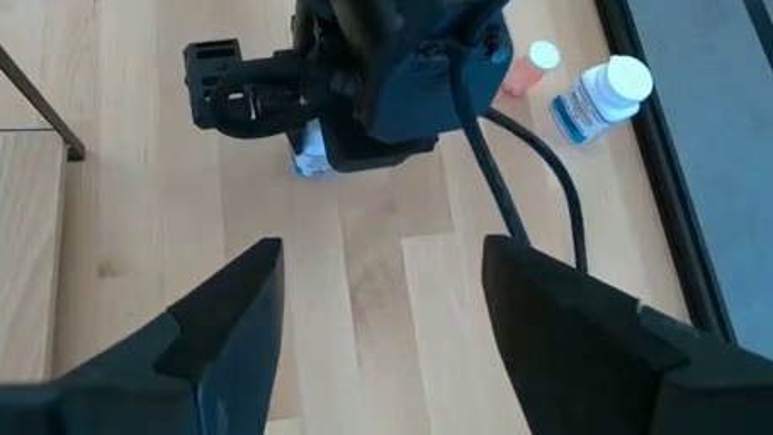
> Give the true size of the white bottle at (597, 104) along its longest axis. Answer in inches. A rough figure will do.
3 inches
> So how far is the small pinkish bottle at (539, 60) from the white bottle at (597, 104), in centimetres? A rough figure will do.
6 centimetres
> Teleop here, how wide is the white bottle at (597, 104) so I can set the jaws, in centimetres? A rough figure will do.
5 centimetres
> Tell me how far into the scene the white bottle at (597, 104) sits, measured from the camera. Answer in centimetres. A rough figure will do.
45 centimetres
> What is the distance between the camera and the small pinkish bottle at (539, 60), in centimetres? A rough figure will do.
45 centimetres
